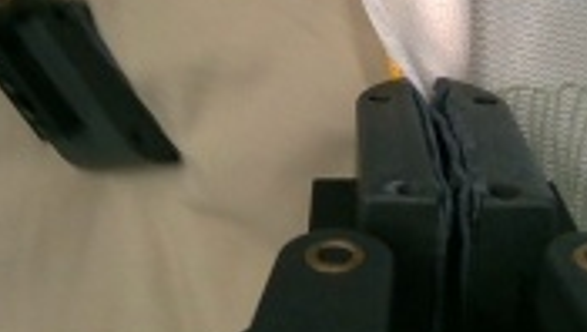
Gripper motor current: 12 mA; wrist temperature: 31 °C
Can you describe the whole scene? A black gripper reaches in from the bottom right, its two jaws close together by a piece of white material. Beneath it is a wrinkled beige cloth, with pale textured fabric along the right side. A dark, angular object enters the view at the upper left.
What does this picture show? A black gripper with its jaws closed together near some white fabric, over a beige cloth, with another dark object at the upper left.
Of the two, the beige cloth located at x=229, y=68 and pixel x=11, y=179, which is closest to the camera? For the beige cloth located at x=229, y=68 versus pixel x=11, y=179, closer to the camera is the beige cloth located at x=229, y=68.
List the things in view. Black gripper, beige cloth, white fabric, dark angular object
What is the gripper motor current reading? 12 mA
